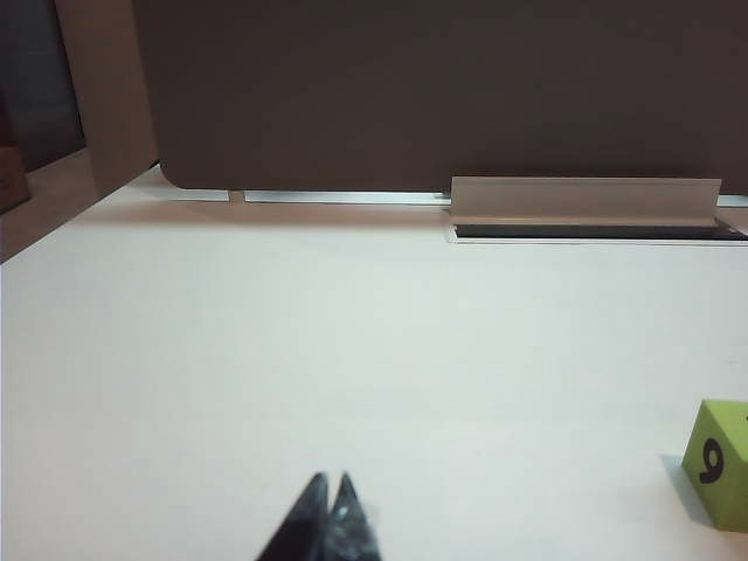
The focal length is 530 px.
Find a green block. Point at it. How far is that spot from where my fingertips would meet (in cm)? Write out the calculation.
Where the fingertips would meet: pixel (332, 494), depth ≈ 9.5 cm
Green block: pixel (715, 461), depth ≈ 28.9 cm
Ahead = object depth − fingertip depth = 28.9 − 9.5 = 19.4 cm
Right of the fingertips ≈ 18.9 cm
Down from the fingertips ≈ 5.9 cm
Total distance = √(ahead² + right² + down²) = √(19.4² + 18.9² + 5.9²) = 27.7 cm
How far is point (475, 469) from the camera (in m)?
0.325
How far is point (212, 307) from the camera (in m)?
0.508
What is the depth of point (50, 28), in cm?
359.0
